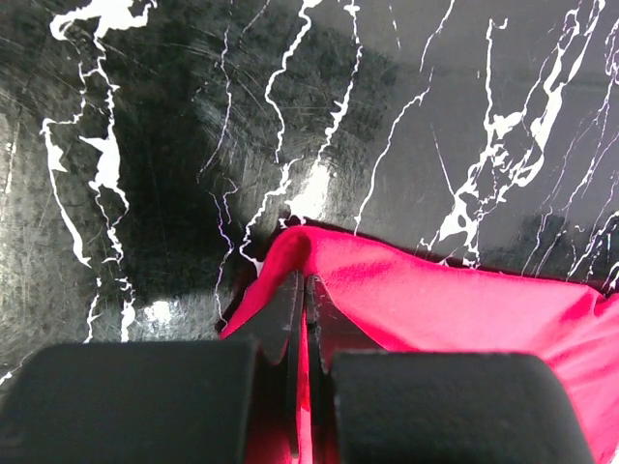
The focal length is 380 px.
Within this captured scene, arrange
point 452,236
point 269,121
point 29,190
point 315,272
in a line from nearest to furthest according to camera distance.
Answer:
point 29,190, point 269,121, point 315,272, point 452,236

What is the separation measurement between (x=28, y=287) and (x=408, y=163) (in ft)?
0.47

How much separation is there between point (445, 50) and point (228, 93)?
87 millimetres

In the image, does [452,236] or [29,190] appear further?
[452,236]

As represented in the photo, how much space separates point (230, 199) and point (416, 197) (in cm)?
8.5

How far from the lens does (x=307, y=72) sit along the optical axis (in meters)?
0.12

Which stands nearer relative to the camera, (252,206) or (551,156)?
(252,206)

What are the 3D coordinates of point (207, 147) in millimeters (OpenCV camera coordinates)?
(-33, -28, 119)

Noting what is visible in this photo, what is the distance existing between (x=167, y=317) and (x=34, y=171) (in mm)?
63

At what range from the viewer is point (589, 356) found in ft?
1.07

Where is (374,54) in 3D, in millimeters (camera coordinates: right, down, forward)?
(22, -64, 132)

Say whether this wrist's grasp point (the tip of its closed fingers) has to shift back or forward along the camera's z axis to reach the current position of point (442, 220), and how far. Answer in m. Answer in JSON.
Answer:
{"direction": "forward", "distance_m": 0.034}

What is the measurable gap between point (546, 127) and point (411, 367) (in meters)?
0.21

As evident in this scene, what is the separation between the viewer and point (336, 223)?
0.15m

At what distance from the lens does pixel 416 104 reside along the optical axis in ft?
0.49

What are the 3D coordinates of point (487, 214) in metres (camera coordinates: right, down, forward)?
(0.093, -0.011, 0.198)

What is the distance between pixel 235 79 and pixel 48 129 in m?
0.05

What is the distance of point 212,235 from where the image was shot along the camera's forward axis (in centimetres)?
13.2

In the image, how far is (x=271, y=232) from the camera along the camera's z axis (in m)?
0.14

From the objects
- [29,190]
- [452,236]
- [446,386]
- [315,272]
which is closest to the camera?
[446,386]

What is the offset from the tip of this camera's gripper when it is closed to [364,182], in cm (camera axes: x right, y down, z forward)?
(2.3, -4.1, 0.3)

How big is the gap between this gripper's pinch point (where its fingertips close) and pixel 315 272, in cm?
0.7

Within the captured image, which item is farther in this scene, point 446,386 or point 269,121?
point 269,121

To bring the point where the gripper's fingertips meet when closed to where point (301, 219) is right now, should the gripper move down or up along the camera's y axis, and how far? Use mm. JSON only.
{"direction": "up", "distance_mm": 25}

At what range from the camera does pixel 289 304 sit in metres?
0.11

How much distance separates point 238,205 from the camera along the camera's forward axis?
0.432 ft

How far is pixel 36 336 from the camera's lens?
4.65 inches
